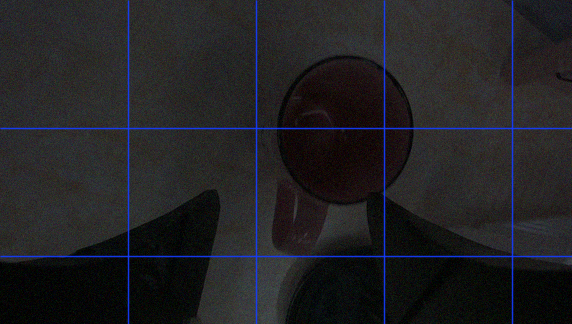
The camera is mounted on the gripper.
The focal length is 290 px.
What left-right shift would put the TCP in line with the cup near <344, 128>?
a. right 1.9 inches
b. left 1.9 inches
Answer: a
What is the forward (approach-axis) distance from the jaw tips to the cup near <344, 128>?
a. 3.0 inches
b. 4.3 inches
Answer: b
